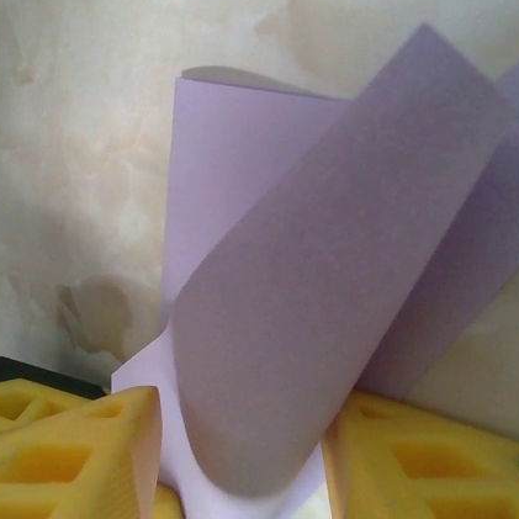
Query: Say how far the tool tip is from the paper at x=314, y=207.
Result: 4.4 cm.
